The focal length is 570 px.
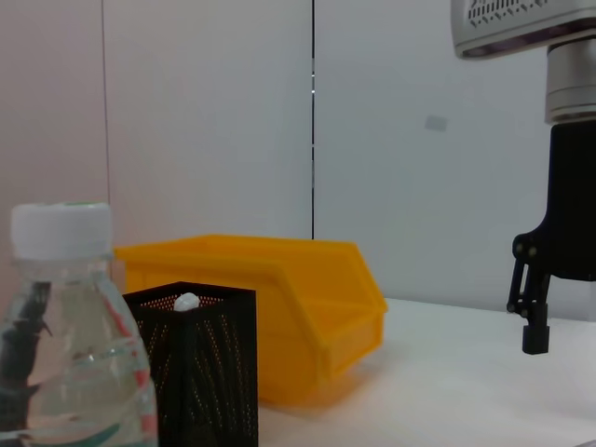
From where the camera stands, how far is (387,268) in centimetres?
86.4

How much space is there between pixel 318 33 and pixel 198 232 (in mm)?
392

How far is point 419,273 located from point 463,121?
0.227 metres

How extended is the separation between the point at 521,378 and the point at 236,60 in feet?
1.647

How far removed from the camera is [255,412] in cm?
38.1

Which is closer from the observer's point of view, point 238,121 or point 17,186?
point 17,186

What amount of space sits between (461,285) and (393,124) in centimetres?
25.4

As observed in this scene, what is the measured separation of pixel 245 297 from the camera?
365mm

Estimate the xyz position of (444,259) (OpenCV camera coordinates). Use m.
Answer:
(0.221, 0.049, 0.823)

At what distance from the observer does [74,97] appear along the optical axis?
542 mm

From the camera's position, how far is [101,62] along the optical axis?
0.566 metres

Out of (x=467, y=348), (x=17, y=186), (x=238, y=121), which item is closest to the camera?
(x=17, y=186)

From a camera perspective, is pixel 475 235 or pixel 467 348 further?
pixel 475 235

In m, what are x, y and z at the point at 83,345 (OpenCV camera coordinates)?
(-0.067, 0.039, 0.183)

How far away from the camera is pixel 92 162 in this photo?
561 millimetres

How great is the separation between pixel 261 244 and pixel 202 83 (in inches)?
8.98

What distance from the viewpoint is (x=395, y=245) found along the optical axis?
85.5cm

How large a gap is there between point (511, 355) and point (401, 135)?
0.368 metres

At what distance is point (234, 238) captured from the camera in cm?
61.1

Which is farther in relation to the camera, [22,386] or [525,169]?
[525,169]

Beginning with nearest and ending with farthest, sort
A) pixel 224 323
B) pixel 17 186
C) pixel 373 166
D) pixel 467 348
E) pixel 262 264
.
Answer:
pixel 224 323
pixel 262 264
pixel 17 186
pixel 467 348
pixel 373 166

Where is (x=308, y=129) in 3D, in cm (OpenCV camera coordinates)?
(2.7, -15.2, 89.6)

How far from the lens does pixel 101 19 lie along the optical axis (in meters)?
0.564
